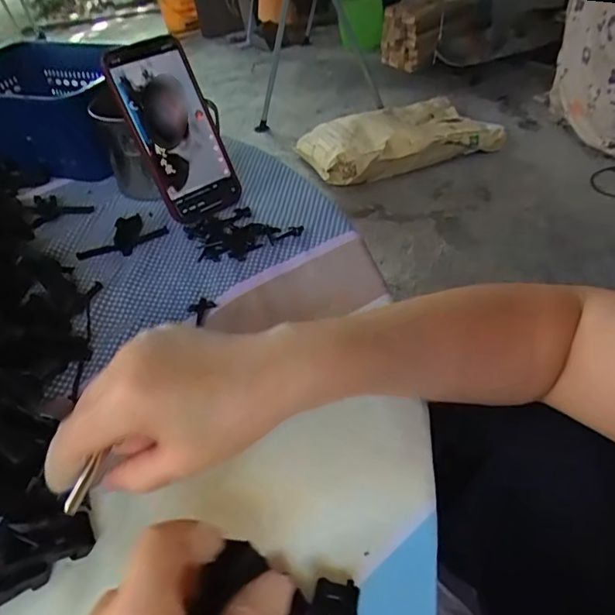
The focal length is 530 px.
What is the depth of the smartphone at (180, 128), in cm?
49.1
